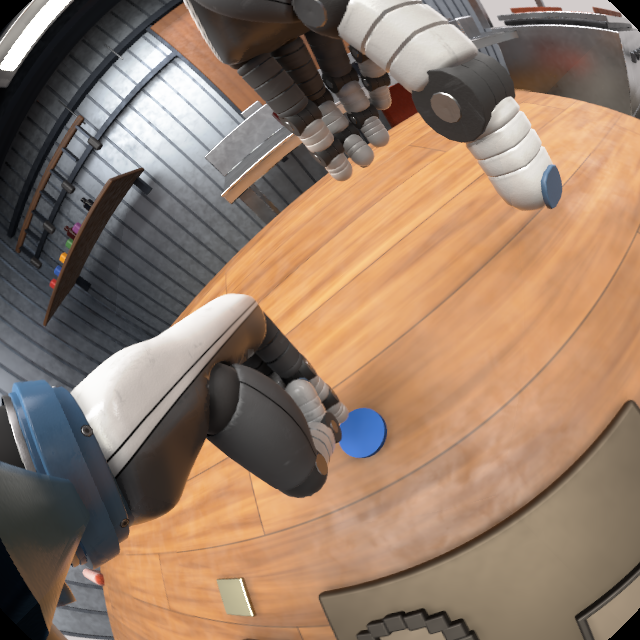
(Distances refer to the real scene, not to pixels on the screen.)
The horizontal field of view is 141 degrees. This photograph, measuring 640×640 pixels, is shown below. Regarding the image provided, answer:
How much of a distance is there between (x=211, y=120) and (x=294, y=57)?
8.020 ft

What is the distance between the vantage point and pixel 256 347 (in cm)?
15.0

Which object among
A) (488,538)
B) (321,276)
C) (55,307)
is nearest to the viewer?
(488,538)

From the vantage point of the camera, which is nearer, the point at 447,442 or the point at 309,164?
the point at 447,442

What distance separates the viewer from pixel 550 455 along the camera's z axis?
0.455ft

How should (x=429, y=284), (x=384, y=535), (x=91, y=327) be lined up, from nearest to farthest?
1. (x=384, y=535)
2. (x=429, y=284)
3. (x=91, y=327)

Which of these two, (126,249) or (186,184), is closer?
(186,184)

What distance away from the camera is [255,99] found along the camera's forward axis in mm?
1612

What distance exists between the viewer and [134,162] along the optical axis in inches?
64.30

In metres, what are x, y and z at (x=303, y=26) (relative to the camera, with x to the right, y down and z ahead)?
(-0.010, -0.176, 0.083)

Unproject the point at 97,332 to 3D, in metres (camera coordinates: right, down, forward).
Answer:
(-2.379, 0.134, 2.058)

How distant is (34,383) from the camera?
4.2 centimetres

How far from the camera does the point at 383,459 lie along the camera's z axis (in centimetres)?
23.5

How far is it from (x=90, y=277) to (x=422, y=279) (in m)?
3.248

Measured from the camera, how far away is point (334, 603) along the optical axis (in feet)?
0.480

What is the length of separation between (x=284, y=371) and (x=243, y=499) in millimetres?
262

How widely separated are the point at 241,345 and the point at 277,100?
0.506ft

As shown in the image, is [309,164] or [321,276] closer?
[321,276]

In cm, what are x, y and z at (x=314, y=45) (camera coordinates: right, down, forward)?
(-0.4, -19.0, 10.7)

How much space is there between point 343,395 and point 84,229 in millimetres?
1947

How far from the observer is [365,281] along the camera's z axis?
1.258 feet

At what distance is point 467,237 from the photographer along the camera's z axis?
308 mm

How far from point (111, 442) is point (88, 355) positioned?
9.189 feet
